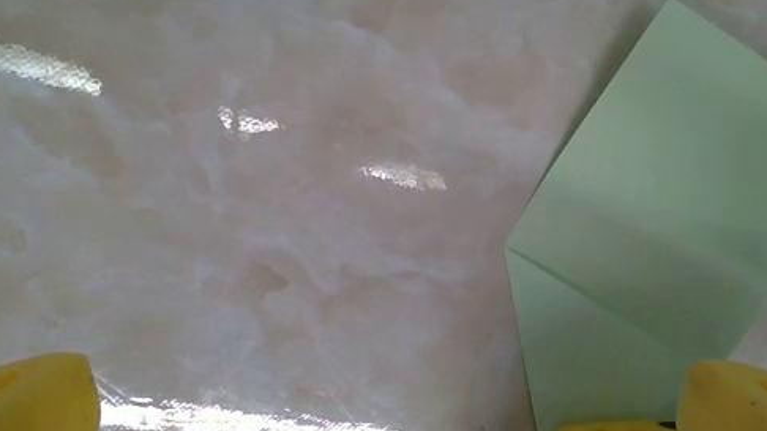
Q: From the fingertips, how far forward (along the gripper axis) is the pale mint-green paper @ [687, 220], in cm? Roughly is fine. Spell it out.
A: twelve centimetres
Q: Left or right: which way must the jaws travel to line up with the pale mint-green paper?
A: right
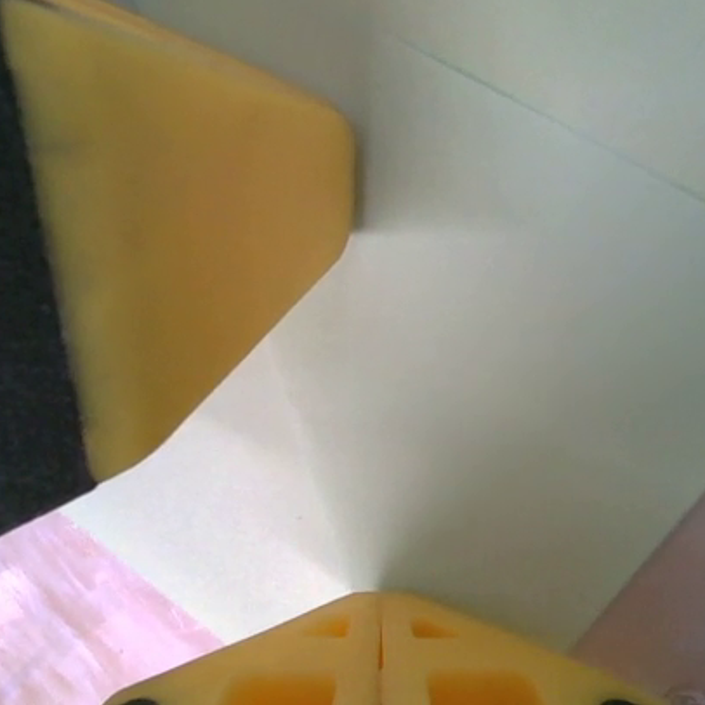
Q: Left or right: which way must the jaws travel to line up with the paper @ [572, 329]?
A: right
